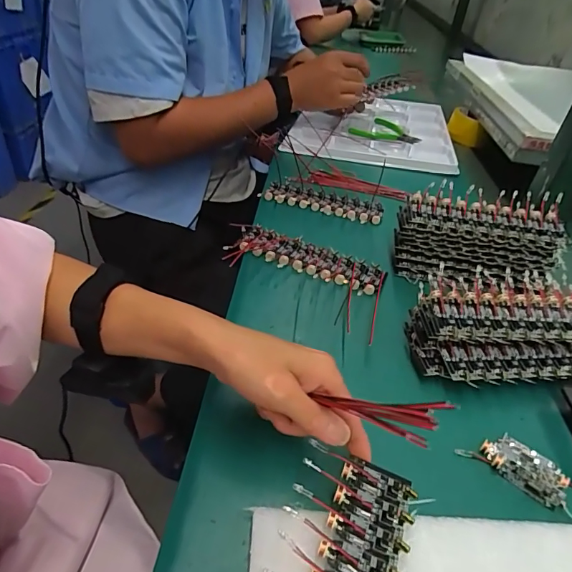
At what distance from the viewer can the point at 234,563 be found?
9.21 inches

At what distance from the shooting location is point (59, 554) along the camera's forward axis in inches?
12.74

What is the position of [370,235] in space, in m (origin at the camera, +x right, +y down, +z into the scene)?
(0.102, -0.061, 0.509)

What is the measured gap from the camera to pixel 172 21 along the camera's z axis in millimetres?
580

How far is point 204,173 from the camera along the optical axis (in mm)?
757

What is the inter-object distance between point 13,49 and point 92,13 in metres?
1.727

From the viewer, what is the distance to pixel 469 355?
13.63 inches

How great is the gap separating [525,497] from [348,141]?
23.65 inches

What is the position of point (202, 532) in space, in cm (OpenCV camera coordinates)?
(-4.9, 14.4, 24.5)

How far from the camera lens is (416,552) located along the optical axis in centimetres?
23.5

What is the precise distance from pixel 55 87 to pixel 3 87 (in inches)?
56.70

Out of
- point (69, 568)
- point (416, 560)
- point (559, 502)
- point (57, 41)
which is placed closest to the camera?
point (416, 560)

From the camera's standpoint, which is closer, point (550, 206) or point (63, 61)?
point (550, 206)

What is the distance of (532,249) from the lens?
0.430 meters

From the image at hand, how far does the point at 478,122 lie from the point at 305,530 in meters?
0.785

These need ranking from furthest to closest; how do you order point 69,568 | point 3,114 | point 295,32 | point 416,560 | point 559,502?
point 3,114
point 295,32
point 69,568
point 559,502
point 416,560

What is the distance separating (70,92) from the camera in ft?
2.293

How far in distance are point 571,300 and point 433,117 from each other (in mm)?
649

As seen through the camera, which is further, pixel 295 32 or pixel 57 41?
pixel 295 32

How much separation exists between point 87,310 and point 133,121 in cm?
42.0

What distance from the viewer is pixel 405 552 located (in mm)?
233

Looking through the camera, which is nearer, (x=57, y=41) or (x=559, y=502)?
(x=559, y=502)

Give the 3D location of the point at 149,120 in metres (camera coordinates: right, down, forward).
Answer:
(-0.202, -0.245, 0.623)
